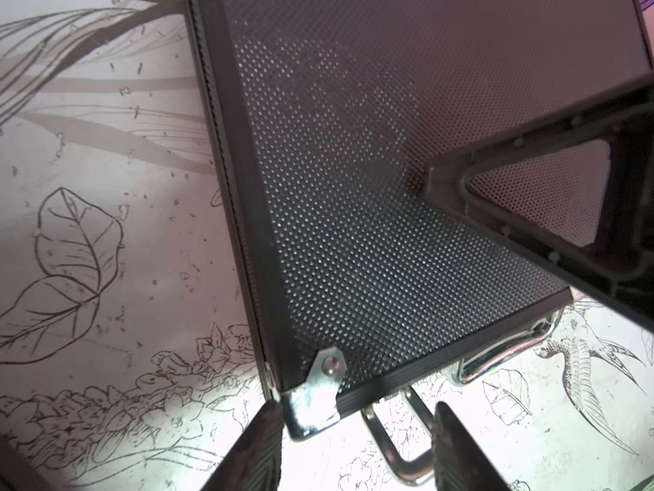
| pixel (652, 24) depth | 34.1 centimeters |
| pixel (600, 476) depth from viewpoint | 22.1 centimeters |
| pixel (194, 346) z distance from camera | 14.7 centimeters |
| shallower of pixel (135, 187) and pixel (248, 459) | pixel (248, 459) |
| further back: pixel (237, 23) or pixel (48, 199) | pixel (48, 199) |
